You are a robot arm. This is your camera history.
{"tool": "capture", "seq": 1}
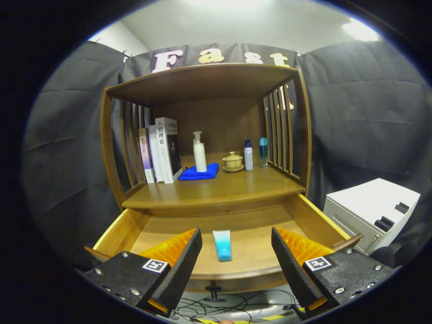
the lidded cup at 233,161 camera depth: 57 cm.
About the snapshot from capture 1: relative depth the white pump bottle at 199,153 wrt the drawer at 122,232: 28 cm.
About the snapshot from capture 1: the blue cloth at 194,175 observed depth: 55 cm.
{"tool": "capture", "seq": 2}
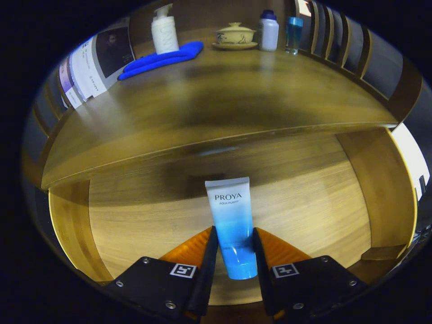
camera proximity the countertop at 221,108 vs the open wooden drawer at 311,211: The countertop.
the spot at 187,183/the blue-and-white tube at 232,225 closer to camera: The blue-and-white tube at 232,225.
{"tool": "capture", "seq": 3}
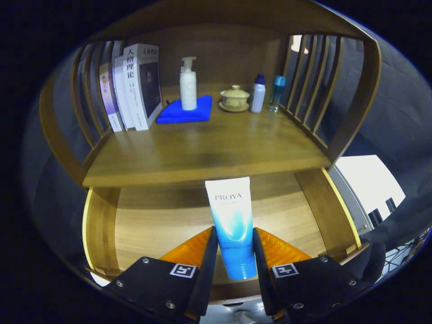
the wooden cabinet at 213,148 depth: 28 cm.
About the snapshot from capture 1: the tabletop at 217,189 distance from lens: 43 cm.
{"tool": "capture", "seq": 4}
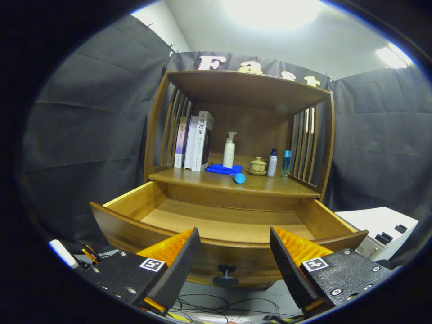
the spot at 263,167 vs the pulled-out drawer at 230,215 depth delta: 18 cm.
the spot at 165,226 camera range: 34 cm.
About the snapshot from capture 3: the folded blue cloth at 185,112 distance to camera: 36 cm.
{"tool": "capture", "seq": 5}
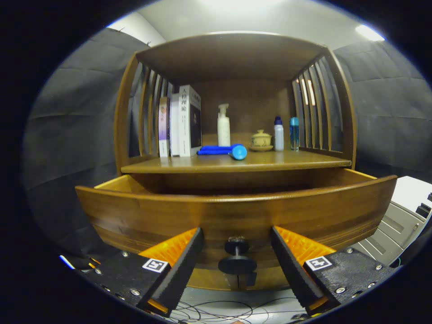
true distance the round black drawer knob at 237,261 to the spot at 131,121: 108 cm.
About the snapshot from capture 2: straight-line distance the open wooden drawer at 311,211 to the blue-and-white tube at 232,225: 12 cm.
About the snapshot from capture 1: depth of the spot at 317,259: 5 cm.
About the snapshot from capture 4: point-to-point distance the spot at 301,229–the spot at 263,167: 34 cm.
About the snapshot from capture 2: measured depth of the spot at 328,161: 18 cm.
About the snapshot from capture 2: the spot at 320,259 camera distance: 5 cm.
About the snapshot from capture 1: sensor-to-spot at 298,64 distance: 92 cm.
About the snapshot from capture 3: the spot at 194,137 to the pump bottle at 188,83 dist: 17 cm.
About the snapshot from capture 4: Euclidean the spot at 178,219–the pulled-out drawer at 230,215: 16 cm.
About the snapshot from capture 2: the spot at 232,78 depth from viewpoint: 12 cm.
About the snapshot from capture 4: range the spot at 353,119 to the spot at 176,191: 145 cm.
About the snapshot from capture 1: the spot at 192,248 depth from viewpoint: 11 cm.
